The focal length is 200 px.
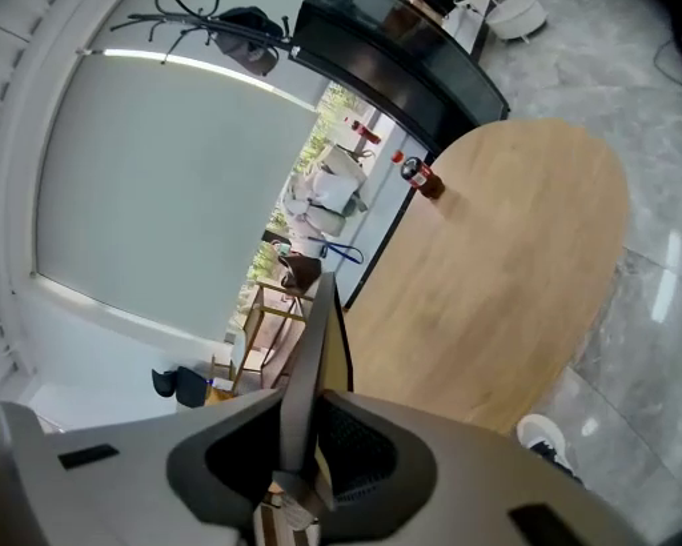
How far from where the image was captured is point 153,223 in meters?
0.91

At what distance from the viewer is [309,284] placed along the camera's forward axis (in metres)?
1.17

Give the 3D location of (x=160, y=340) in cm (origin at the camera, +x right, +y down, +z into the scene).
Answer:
(-124.9, 45.0, 101.2)

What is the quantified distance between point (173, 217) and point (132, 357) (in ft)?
3.49

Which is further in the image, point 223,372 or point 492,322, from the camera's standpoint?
point 223,372

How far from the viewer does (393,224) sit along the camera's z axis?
1.24 metres

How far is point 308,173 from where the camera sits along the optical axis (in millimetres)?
1127

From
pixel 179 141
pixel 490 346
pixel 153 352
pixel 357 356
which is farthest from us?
pixel 153 352

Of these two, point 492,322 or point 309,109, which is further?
point 309,109

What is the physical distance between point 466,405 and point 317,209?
3.311 feet

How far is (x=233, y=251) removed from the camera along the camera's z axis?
1.17 m

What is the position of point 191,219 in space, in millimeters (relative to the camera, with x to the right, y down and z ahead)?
(-890, -352, 1005)

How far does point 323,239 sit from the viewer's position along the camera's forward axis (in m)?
1.16

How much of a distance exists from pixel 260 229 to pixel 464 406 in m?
1.26

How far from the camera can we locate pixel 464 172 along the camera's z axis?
458 mm

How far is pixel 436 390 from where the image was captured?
0.32m

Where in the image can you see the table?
[508, 252]

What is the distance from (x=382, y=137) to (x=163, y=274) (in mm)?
1631
